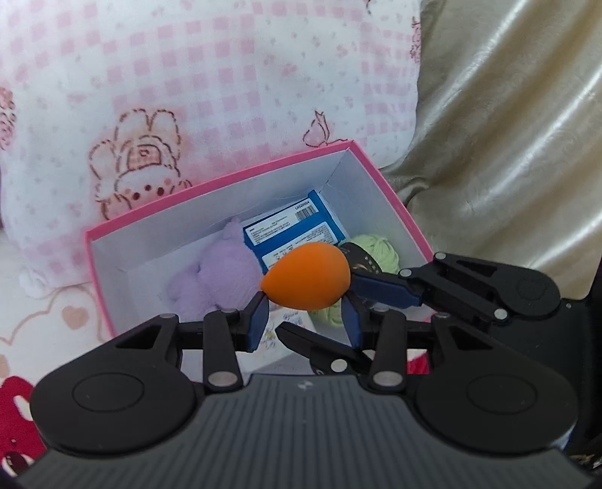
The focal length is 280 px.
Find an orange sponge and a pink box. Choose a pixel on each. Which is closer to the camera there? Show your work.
Orange sponge: at (312, 275), depth ~ 14.4 cm
Pink box: at (136, 250), depth ~ 24.5 cm
Depths: 14.4 < 24.5
Answer: orange sponge
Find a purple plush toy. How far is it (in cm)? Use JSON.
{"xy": [226, 275], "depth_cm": 25.7}
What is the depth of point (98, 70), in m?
0.164
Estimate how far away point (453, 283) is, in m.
0.137
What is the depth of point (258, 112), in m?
0.277
